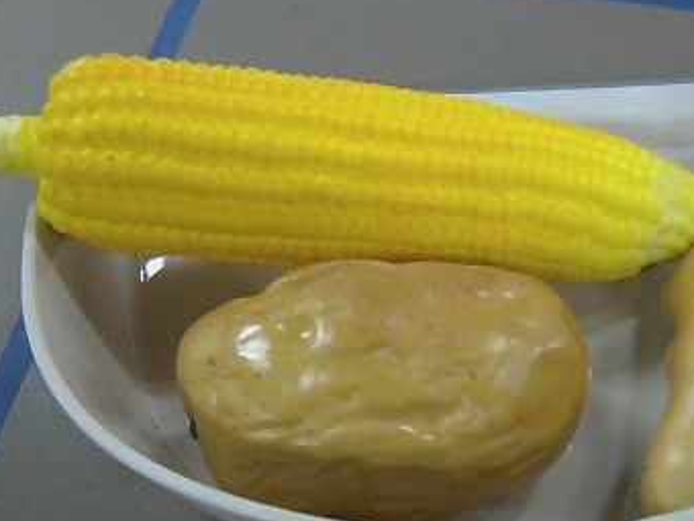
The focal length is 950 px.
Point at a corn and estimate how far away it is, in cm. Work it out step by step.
Position in the image: (174, 158)
Edges: (323, 258), (338, 81)
Size in pixels = sqrt((338 - 323)^2 + (258 - 81)^2) = 178 px
Actual size: about 4.1 cm
Distance from the camera = focal length * actual size / size in pixels = 950 * 4.1 / 178 = 21.9 cm
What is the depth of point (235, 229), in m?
0.22
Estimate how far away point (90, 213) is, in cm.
21.6
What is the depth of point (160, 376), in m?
0.24
